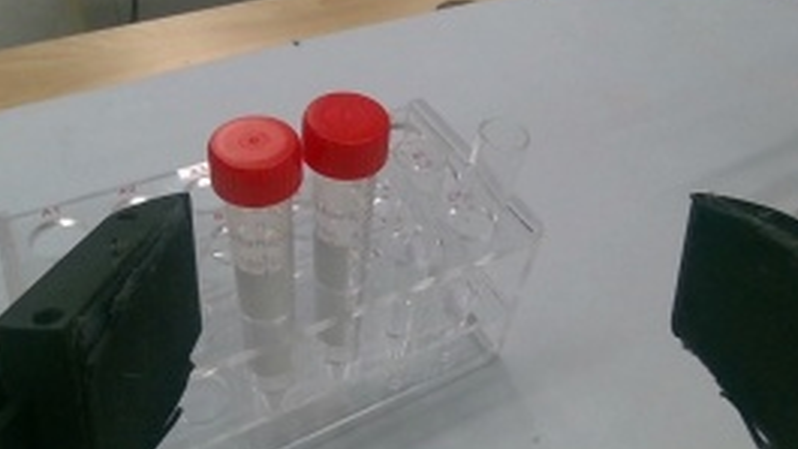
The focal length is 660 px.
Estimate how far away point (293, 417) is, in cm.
23.3
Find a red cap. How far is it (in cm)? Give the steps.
Pixel: (344, 119)
Edges: (346, 94), (346, 179)
Apparent size = 179 - 94 = 85 px
Actual size ≈ 2.1 cm
Distance from the camera = focal length × actual size / apparent size = 660 × 2.1 / 85 = 16.3 cm
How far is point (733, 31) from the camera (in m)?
0.46
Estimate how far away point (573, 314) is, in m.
0.28
